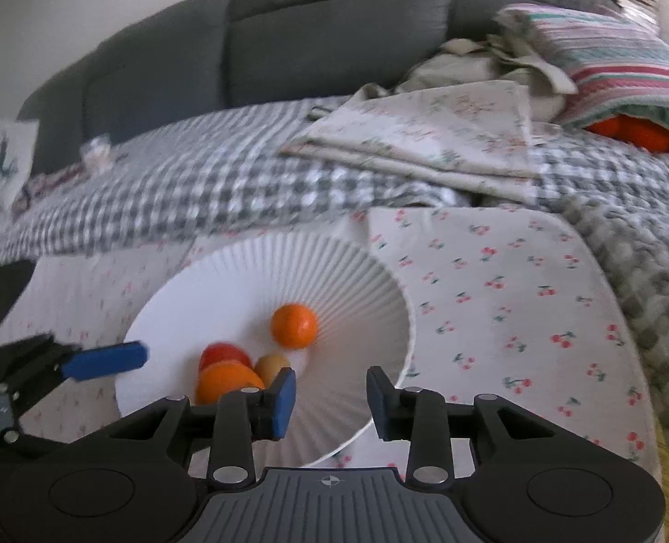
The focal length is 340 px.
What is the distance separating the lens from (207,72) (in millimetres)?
785

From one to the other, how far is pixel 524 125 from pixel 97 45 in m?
1.49

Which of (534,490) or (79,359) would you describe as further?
(79,359)

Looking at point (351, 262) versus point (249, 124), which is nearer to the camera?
point (351, 262)

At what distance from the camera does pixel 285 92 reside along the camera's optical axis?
2.488ft

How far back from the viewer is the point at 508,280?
25.3 centimetres

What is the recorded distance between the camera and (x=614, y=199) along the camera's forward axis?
0.988ft

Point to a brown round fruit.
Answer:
(272, 365)

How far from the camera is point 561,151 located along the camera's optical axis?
1.139 ft

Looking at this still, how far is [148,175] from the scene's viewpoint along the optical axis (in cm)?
45.5

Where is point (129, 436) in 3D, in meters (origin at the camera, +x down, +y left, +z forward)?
(0.039, 0.050, 0.064)

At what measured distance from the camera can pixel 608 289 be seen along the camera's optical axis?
0.20 metres

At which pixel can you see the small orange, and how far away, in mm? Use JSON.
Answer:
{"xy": [294, 325], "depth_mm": 232}

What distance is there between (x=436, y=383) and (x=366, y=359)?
0.05 metres

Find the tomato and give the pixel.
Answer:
(221, 354)

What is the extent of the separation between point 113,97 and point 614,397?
1306 mm

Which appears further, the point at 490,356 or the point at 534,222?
the point at 534,222

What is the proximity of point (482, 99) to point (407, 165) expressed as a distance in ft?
0.60

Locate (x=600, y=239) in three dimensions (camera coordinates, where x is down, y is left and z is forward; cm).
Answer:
(-3.2, -23.3, 23.2)

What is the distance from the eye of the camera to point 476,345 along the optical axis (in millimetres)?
221
